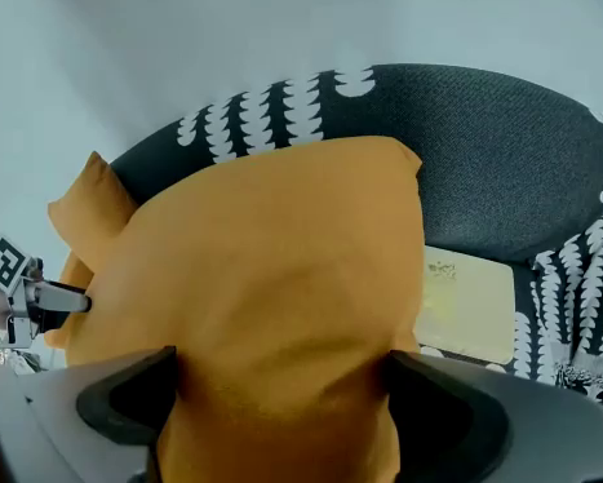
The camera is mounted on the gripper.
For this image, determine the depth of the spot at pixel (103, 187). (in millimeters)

294

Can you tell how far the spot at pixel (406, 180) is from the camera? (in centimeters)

16.8

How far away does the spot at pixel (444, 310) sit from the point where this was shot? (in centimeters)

26.8

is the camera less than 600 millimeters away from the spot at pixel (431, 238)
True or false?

true

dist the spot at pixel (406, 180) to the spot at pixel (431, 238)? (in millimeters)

182

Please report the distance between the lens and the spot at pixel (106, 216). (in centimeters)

30.4

